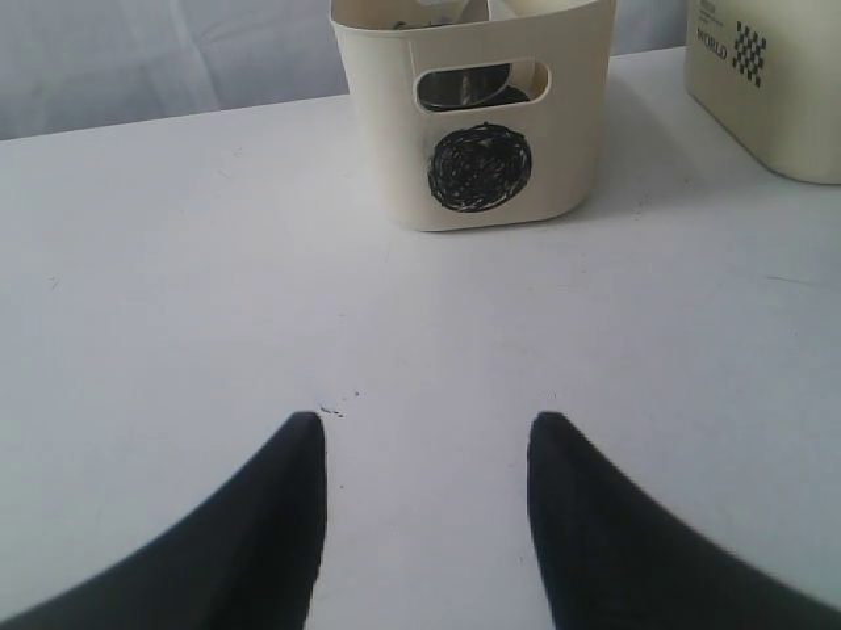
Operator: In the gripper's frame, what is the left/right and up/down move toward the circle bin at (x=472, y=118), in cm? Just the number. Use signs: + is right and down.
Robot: [3.0, -3.0]
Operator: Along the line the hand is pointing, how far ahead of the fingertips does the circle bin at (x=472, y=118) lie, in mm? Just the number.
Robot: 295
